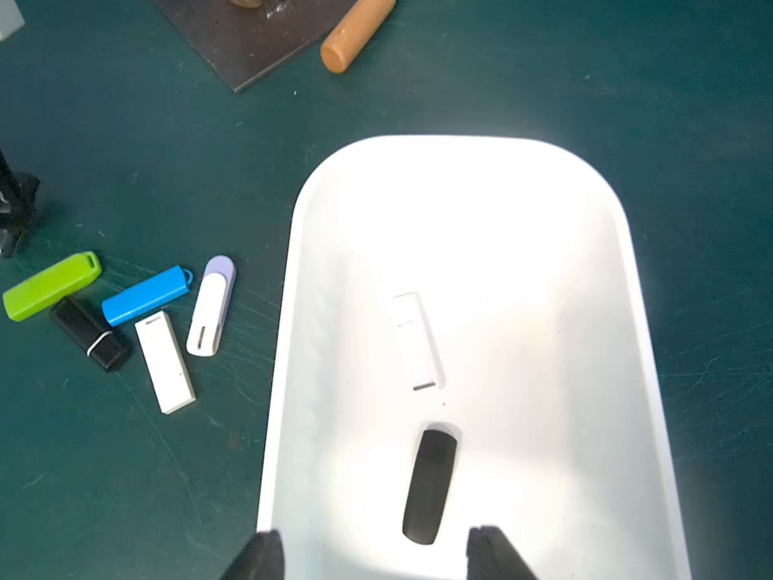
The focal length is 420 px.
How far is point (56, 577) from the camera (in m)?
0.226
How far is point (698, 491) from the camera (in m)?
0.233
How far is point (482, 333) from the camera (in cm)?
26.3
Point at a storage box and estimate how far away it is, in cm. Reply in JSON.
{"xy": [635, 288], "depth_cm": 20.2}
